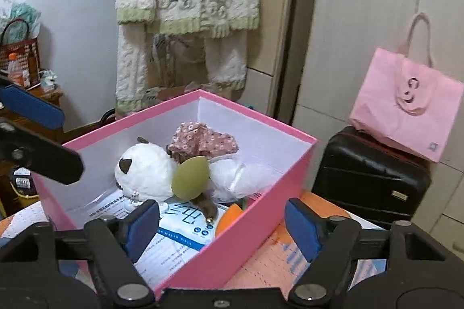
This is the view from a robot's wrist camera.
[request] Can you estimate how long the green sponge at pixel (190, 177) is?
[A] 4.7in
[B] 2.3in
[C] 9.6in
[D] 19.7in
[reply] [B]
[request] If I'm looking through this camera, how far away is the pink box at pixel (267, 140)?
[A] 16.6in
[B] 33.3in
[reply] [A]
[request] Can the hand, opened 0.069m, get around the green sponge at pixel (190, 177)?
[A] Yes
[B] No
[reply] [A]
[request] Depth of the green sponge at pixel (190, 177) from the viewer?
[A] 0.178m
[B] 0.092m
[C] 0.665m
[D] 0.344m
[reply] [D]
